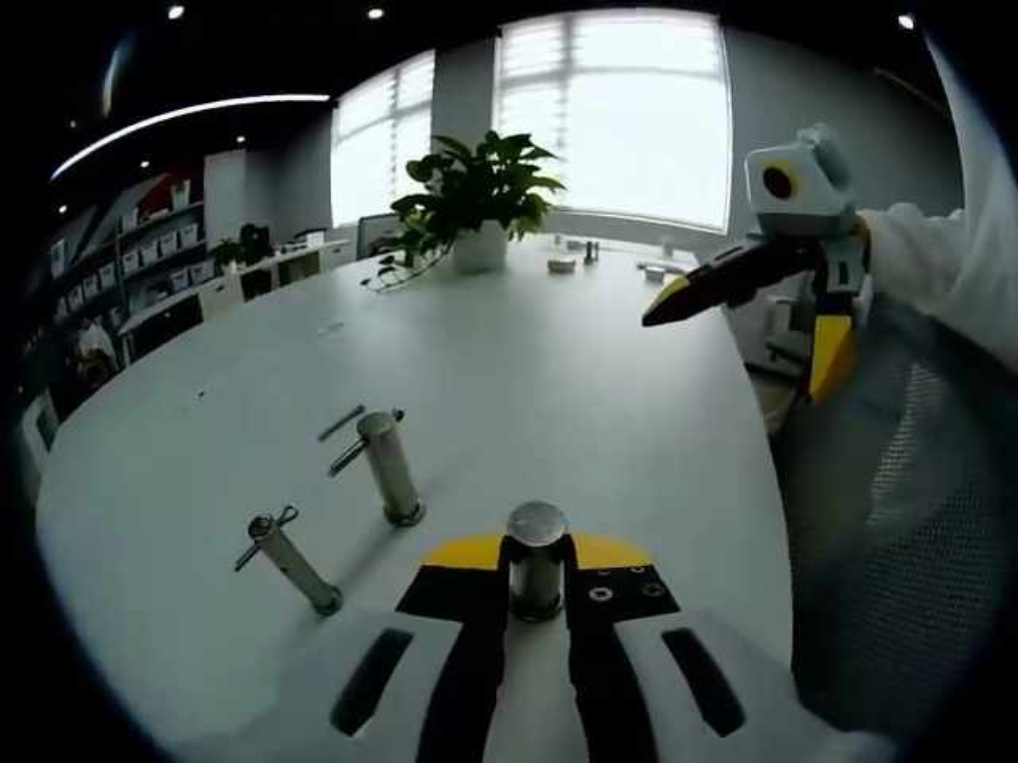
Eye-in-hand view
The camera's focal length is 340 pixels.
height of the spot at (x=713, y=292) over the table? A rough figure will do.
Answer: approximately 0.11m
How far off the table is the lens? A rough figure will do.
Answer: approximately 0.16m
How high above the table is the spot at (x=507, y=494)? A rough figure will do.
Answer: approximately 0.00m
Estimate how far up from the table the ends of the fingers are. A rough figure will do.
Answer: approximately 0.05m
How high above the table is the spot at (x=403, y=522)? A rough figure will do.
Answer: approximately 0.00m
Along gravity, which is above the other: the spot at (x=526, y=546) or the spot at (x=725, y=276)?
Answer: the spot at (x=725, y=276)
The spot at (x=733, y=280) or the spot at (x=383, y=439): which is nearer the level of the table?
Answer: the spot at (x=383, y=439)
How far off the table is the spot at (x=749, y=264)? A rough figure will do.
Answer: approximately 0.14m
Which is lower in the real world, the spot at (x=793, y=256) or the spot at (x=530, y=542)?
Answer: the spot at (x=530, y=542)
